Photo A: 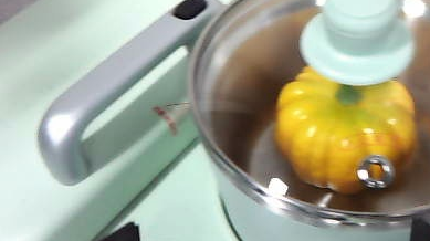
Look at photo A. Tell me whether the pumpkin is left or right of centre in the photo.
Right.
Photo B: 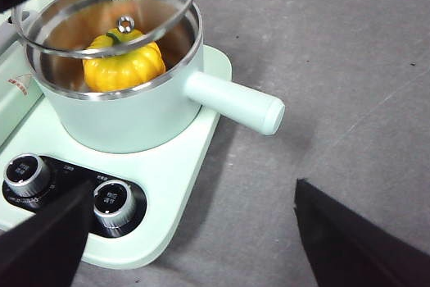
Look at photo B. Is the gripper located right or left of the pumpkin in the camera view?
Right.
